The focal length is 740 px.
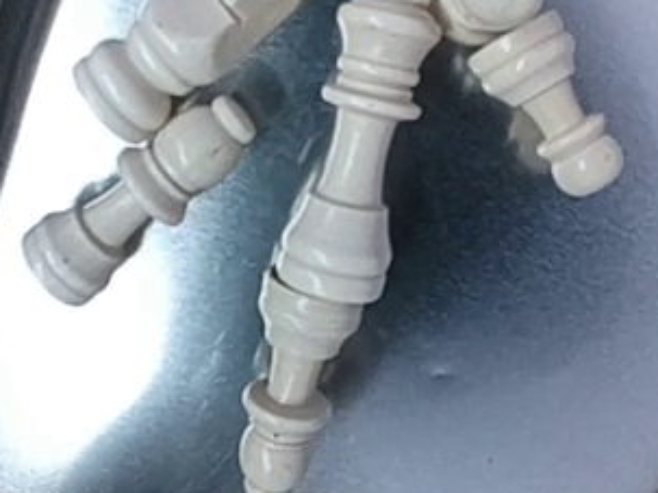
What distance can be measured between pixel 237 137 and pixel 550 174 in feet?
0.17

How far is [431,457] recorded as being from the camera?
140 millimetres

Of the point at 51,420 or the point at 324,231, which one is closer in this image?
the point at 324,231

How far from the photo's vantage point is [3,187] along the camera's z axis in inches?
4.99

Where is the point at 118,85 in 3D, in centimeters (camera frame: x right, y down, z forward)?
(-3.1, -2.4, 10.6)

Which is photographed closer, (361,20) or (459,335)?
(361,20)

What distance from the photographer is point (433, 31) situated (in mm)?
105

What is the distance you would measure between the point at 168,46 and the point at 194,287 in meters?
0.04

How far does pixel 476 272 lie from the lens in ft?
0.42

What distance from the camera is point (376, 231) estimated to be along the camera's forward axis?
11.3 centimetres

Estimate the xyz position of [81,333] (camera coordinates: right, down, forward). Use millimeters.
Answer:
(-47, 16, 135)

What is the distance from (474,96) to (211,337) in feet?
0.21

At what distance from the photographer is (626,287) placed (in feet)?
0.42

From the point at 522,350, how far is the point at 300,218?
50 millimetres

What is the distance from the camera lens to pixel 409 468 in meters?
0.14

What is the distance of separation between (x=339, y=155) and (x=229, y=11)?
2.7 centimetres

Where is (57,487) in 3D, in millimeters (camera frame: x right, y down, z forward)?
(-58, 51, 145)

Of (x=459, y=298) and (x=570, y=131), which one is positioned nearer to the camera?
(x=570, y=131)

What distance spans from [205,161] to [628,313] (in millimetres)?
81

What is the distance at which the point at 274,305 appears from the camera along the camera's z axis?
4.66 inches

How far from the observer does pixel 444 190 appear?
126mm
